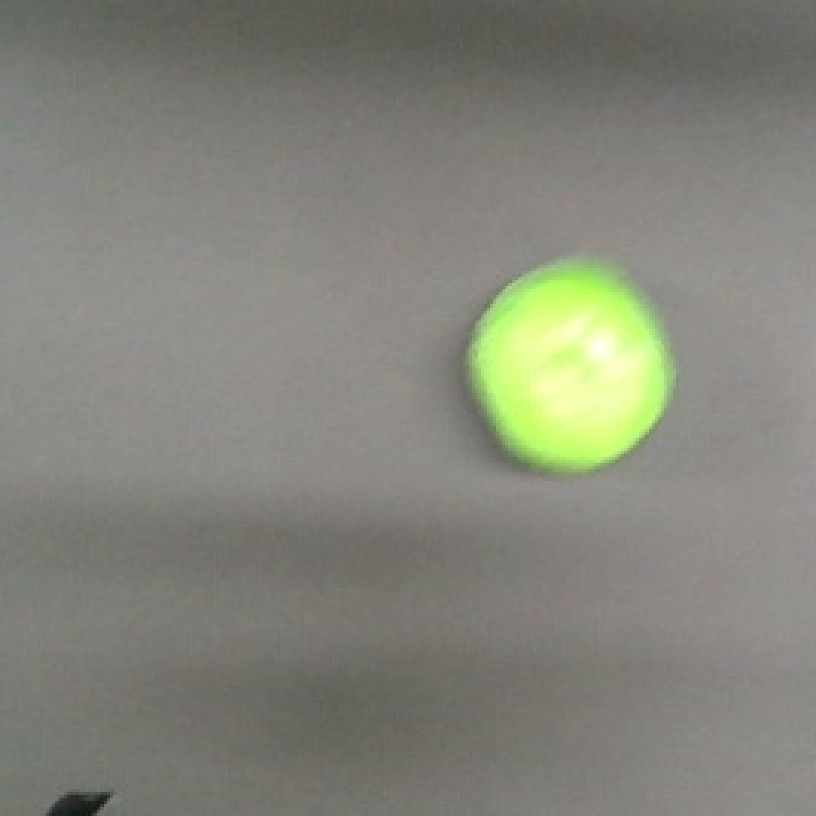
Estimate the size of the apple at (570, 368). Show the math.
True size ≈ 6.9 cm
Edge pixels: (521, 279), (620, 457)
Size in the image = √((620 - 521)² + (457 - 279)²) = 204 px
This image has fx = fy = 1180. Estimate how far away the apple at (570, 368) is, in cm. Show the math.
Distance = focal length · true size / size in the image = 1180 · 6.9 / 204 = 39.9 cm
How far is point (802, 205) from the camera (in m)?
0.448
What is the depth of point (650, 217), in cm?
44.9
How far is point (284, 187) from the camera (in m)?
0.450
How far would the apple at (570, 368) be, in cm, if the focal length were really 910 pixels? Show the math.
Distance = focal length · true size / size in the image = 910 · 6.9 / 204 = 30.8 cm
